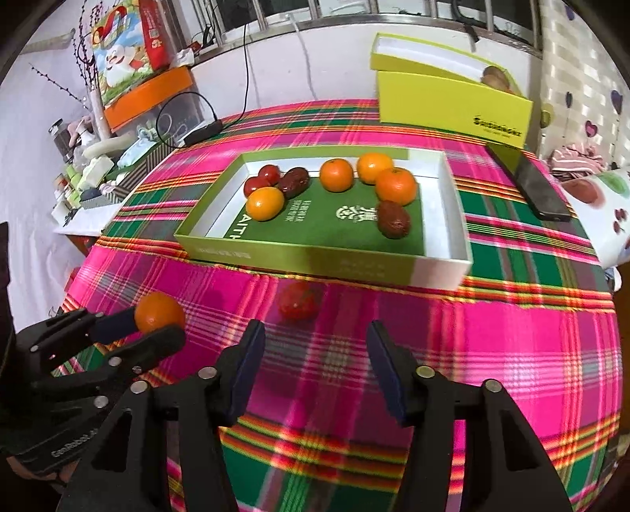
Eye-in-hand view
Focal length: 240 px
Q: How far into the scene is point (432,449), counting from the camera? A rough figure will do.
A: 4 cm
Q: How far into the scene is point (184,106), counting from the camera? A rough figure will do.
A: 54 cm
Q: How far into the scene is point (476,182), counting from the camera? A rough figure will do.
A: 23 cm
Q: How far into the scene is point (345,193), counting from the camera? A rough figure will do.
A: 24 cm
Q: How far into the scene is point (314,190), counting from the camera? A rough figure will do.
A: 25 cm
